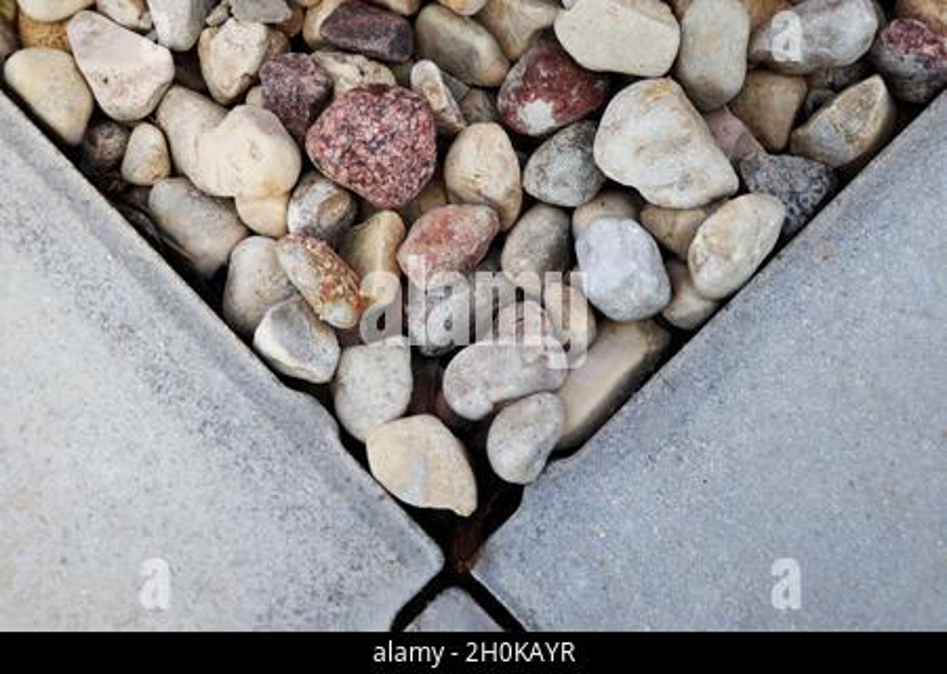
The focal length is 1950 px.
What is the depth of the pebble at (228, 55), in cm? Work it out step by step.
Endpoints: (229, 18), (229, 102)
True size ~ 3.0 cm
Size in the image = 102 - 18 = 84 px
Depth = focal length * true size / size in the image = 1950 * 3.0 / 84 = 69.6 cm
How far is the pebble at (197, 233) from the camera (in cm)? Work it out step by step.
Endpoints: (155, 183), (227, 262)
True size ~ 3.9 cm
Size in the image = sqrt((227 - 155)**2 + (262 - 183)**2) = 107 px
Depth = focal length * true size / size in the image = 1950 * 3.9 / 107 = 71.1 cm
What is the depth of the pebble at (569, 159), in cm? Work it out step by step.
Endpoints: (574, 123), (573, 208)
True size ~ 3.0 cm
Size in the image = sqrt((574 - 573)**2 + (208 - 123)**2) = 85 px
Depth = focal length * true size / size in the image = 1950 * 3.0 / 85 = 68.8 cm
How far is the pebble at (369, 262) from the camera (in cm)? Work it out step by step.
Endpoints: (380, 210), (368, 304)
True size ~ 3.4 cm
Size in the image = sqrt((380 - 368)**2 + (304 - 210)**2) = 95 px
Depth = focal length * true size / size in the image = 1950 * 3.4 / 95 = 69.8 cm
